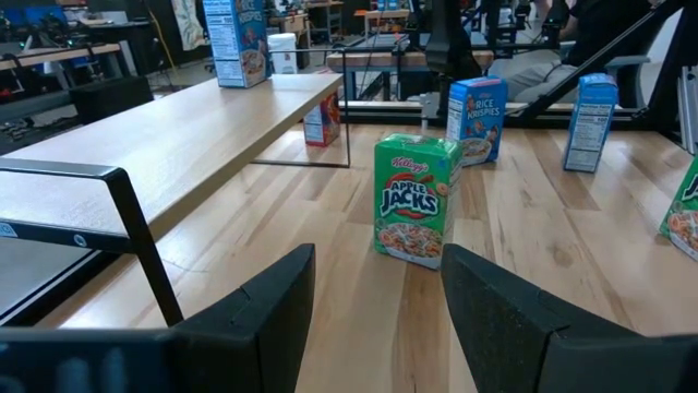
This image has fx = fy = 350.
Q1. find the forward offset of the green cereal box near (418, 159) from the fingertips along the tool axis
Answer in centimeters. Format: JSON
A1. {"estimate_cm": 20}

